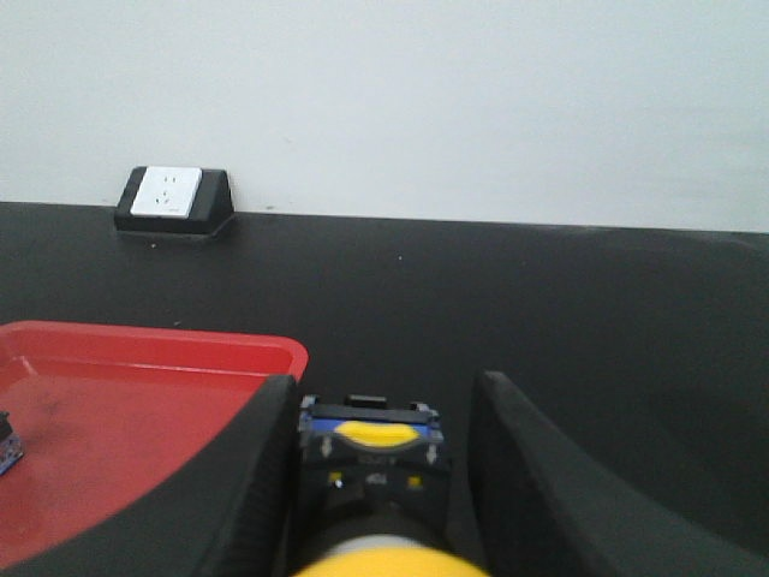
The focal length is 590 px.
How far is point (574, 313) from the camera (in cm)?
64.3
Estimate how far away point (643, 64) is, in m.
0.73
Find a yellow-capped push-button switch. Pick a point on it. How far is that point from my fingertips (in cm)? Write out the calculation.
Where the fingertips would meet: pixel (385, 417), depth ≈ 12.0 cm
Yellow-capped push-button switch: pixel (364, 433), depth ≈ 9.3 cm
Ahead = object depth - fingertip depth = 9.3 - 12.0 = -2.7 cm
Right of the fingertips ≈ -0.3 cm
Down from the fingertips ≈ -0.4 cm
Straight-line distance = √(ahead² + right² + down²) = √((-2.7)² + (-0.3)² + (-0.4)²) = 2.7 cm
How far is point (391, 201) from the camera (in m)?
0.87
